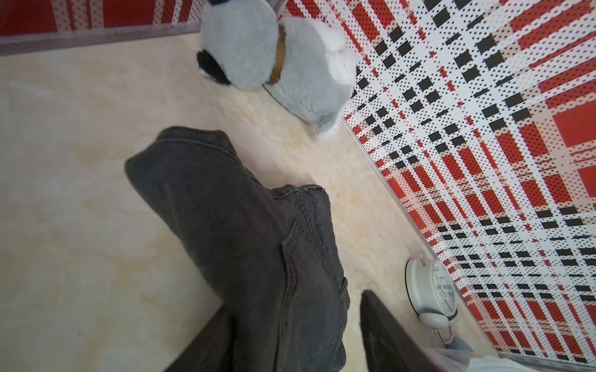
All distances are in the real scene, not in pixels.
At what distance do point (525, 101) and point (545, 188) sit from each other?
185mm

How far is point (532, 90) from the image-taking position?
360 millimetres

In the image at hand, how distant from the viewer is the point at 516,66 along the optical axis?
354 mm

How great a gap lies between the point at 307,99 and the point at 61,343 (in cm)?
34.1

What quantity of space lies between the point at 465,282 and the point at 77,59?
0.952 m

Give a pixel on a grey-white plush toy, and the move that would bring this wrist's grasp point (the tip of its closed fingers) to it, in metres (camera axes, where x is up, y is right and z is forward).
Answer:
[277, 64], offset (0.211, -0.034, 0.206)

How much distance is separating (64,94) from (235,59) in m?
0.175

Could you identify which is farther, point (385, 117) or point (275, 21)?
point (385, 117)

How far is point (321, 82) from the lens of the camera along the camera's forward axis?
314 mm

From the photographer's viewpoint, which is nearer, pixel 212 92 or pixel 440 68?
pixel 212 92

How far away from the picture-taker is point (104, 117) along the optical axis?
0.208 metres

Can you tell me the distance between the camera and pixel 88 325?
16.0cm

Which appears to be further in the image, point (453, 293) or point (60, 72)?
point (453, 293)

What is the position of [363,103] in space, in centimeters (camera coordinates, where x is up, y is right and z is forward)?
(18.5, 15.5, 51.6)

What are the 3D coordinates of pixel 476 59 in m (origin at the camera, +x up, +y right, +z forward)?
(0.209, 0.314, 0.374)

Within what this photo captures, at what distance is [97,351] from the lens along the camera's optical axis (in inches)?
6.24

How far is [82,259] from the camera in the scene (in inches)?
6.64

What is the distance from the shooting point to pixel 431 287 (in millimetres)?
422
